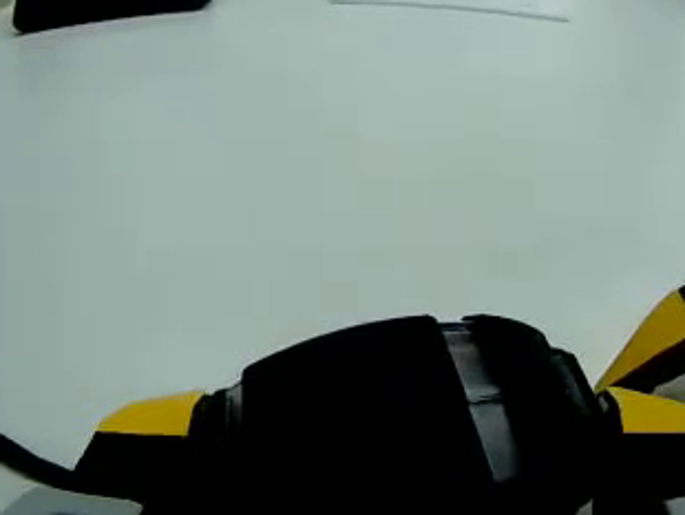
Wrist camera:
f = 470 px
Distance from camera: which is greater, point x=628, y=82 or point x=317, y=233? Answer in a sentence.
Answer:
Between point x=628, y=82 and point x=317, y=233, the greater distance from the camera belongs to point x=628, y=82.
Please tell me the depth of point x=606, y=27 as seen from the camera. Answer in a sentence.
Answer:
The z-distance from the camera to point x=606, y=27 is 487 millimetres.
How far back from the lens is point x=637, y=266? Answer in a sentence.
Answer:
The camera is separated from point x=637, y=266 by 204 millimetres.
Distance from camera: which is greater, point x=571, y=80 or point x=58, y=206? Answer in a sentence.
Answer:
Of point x=571, y=80 and point x=58, y=206, the camera is farther from point x=571, y=80.
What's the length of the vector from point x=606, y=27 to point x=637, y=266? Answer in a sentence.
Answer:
As the crow flies, point x=606, y=27 to point x=637, y=266 is 460 millimetres.
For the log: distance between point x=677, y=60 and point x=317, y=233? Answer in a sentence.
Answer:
From point x=677, y=60 to point x=317, y=233 it is 533 millimetres.
